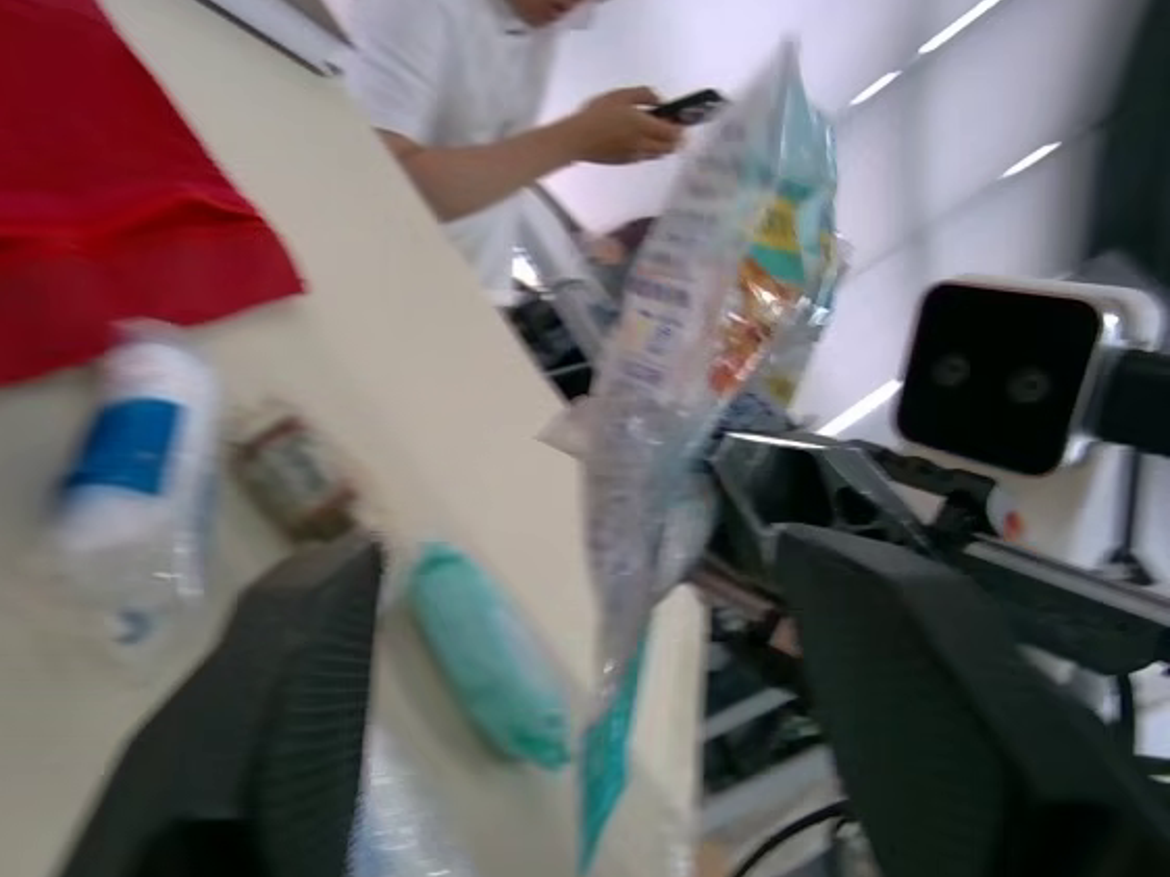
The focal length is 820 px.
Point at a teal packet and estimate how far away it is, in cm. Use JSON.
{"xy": [488, 650], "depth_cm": 30.8}
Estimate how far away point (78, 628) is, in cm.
18.9
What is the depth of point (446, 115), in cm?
96.8
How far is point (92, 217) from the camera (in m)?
0.27
